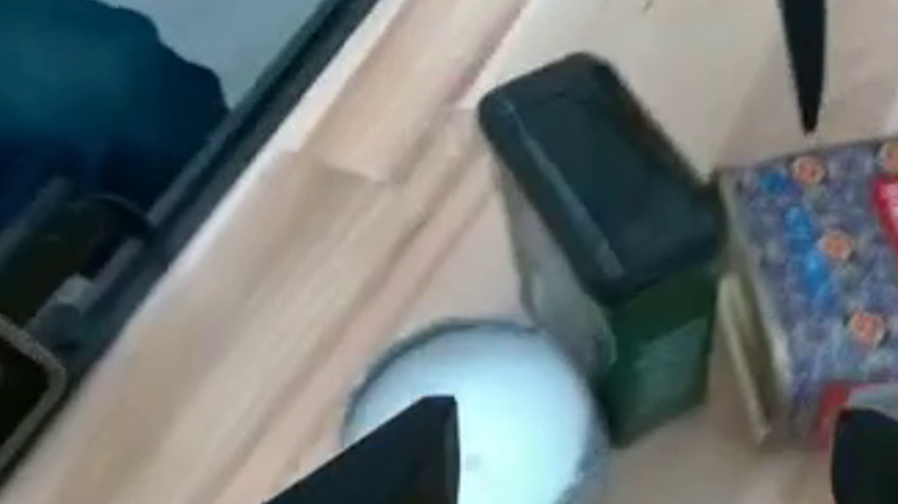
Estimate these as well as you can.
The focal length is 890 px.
How wide should I open the fingers to get around the dark lid at 615,191?
Approximately 0.030 m.
